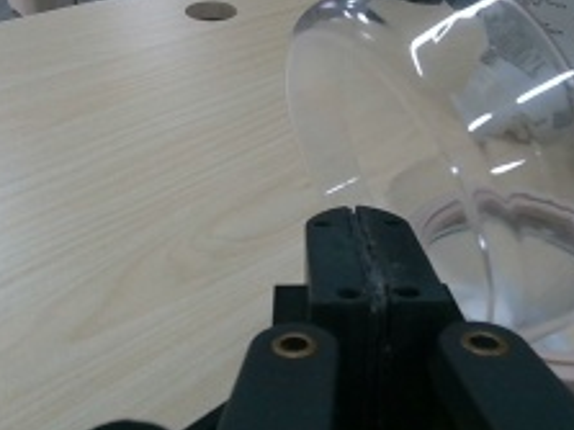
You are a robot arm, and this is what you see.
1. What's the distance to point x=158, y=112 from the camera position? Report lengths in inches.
15.6 inches
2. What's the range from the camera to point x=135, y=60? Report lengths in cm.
45.1 centimeters
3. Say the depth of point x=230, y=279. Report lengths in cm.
28.0 centimeters
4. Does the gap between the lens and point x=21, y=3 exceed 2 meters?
No
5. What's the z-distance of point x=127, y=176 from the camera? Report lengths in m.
0.339 meters
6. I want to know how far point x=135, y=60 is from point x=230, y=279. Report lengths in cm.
24.9 centimeters
